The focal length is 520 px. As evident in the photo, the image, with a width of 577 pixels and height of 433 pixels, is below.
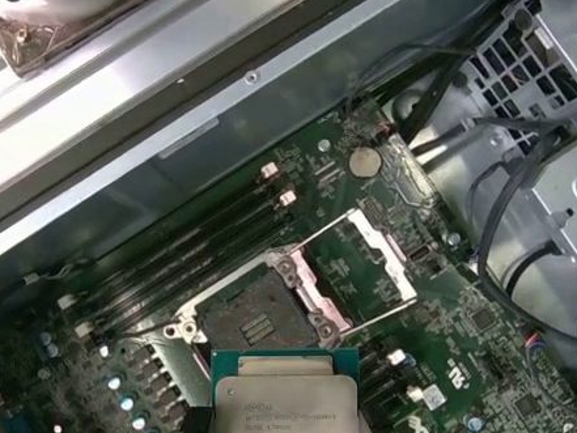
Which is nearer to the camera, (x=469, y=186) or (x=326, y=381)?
(x=326, y=381)

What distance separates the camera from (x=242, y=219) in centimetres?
32.7

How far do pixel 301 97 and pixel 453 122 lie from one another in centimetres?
13.9

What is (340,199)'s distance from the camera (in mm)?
333

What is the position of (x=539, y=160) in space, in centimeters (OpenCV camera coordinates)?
(12.6, -2.8, 26.8)

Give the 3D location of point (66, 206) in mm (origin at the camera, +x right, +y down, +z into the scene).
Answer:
(-79, -4, 179)

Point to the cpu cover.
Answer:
(372,258)

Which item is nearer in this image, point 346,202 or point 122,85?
point 346,202

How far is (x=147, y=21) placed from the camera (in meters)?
0.363

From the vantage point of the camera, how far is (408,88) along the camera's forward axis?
358 mm

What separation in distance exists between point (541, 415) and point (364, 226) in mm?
168

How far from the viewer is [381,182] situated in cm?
33.5

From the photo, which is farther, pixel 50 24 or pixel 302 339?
pixel 50 24

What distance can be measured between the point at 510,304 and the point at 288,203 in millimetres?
149

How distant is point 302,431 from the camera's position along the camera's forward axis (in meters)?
0.153

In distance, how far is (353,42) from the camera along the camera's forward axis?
0.698 ft

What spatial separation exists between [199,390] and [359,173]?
16.8 cm

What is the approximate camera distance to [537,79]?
0.294m
